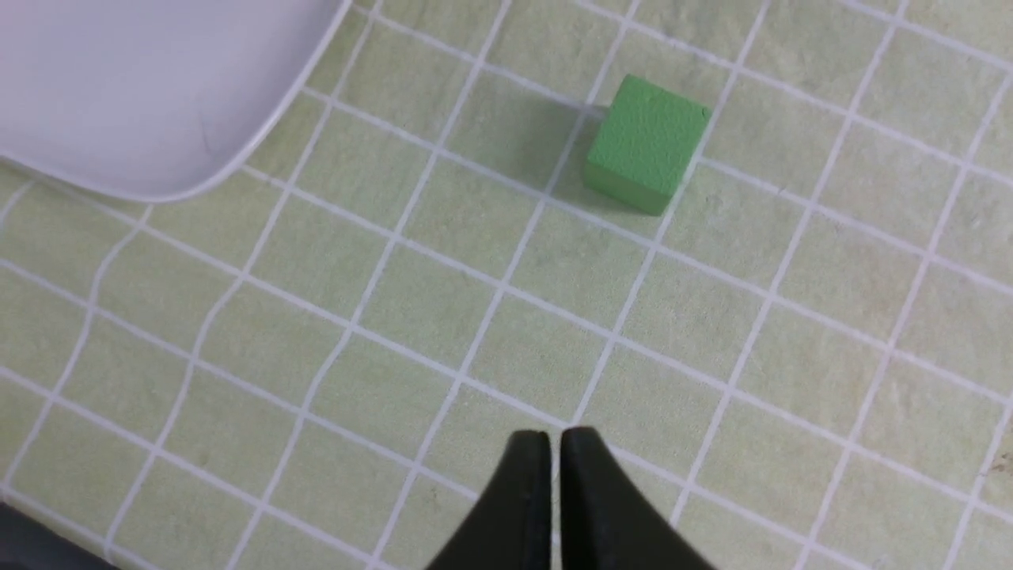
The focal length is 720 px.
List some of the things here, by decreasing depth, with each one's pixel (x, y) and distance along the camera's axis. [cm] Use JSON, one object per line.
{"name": "white plate", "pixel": [145, 100], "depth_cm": 30.3}
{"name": "green cube", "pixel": [647, 140], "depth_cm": 26.2}

